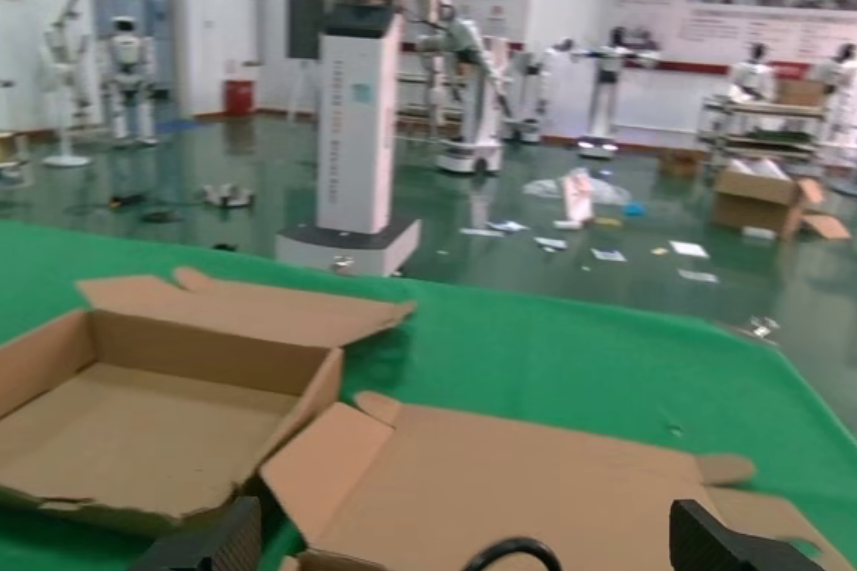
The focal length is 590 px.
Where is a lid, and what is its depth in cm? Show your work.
Position in the image: (279, 315)
Edges: (84, 281), (381, 329)
Span in the image = sqrt((381 - 84)^2 + (329 - 281)^2) = 301 px
Actual span: about 30.2 cm
Distance = focal length * actual span / span in the image = 590 * 30.2 / 301 = 59.2 cm
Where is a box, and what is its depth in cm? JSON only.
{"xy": [137, 409], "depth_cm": 47.7}
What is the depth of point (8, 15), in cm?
488.9
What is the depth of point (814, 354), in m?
2.52
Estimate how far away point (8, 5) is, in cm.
487.7
